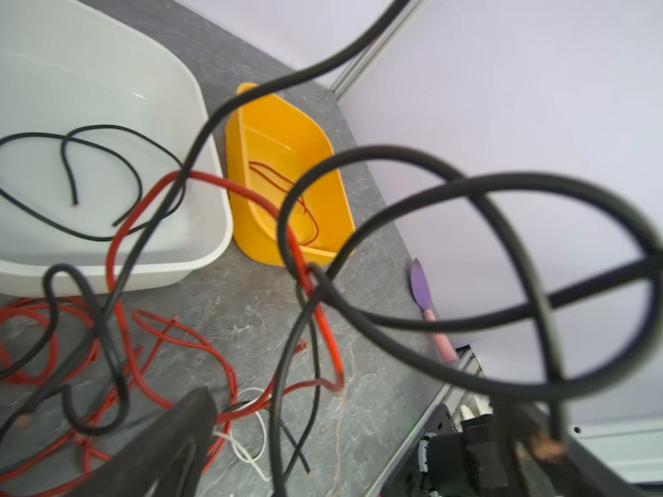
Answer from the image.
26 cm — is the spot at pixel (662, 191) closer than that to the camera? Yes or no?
No.
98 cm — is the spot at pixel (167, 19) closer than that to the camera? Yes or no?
Yes.
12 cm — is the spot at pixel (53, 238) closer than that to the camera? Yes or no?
No.
